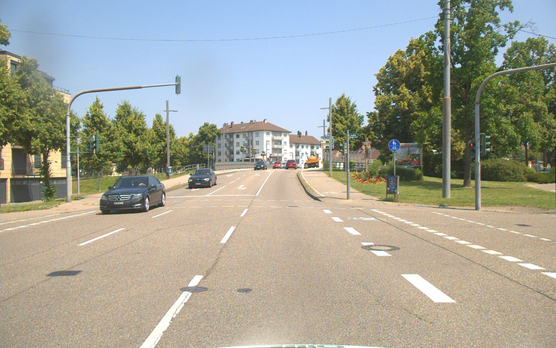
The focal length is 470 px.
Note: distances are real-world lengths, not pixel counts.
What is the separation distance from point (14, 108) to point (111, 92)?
6413 millimetres

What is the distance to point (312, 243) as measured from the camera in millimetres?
10508

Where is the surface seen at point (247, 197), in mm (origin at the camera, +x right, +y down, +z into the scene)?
(-1988, 1435, 26755)

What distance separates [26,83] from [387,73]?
41.8 m

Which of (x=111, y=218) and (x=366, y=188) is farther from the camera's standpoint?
(x=366, y=188)

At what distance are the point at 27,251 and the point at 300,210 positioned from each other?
1100cm

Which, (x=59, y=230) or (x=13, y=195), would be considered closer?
(x=59, y=230)

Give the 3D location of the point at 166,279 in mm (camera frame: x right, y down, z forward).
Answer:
(-1713, 1524, 6900)

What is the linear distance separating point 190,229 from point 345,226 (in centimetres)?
443

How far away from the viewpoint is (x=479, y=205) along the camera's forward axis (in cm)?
2136

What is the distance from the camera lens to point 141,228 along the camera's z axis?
13287mm

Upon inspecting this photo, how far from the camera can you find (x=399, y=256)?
8.66 m

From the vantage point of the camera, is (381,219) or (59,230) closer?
(59,230)

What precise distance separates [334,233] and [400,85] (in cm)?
4598

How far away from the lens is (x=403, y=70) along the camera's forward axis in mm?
56692

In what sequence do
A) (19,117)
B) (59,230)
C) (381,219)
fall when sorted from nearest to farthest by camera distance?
(59,230), (381,219), (19,117)

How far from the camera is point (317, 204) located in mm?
22769

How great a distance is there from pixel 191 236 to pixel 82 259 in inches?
122

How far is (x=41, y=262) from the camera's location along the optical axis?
27.5 ft

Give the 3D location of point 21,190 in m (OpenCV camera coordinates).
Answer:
(-25.68, 1.78, 45.97)

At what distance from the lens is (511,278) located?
7064 millimetres

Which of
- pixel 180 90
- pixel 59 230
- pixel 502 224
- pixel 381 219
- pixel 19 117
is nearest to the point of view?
pixel 59 230

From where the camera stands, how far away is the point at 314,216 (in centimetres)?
1645
